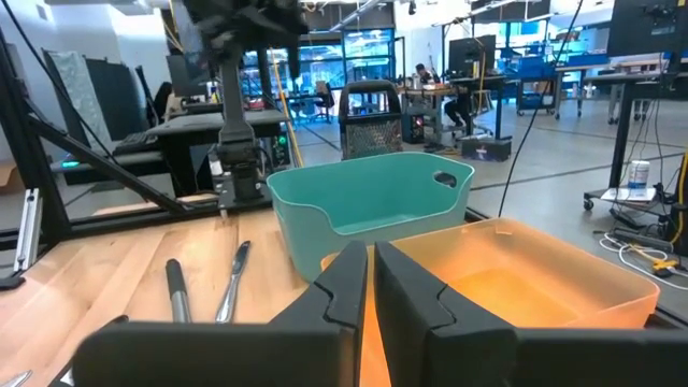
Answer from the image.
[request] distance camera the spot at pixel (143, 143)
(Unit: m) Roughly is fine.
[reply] 1.2
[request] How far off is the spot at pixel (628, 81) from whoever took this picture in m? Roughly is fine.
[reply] 2.4
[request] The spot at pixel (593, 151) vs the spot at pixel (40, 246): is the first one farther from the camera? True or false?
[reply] True
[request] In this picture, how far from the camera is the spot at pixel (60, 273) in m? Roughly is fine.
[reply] 0.5
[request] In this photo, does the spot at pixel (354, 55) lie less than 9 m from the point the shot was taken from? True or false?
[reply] True
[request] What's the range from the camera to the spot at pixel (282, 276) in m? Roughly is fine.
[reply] 0.5
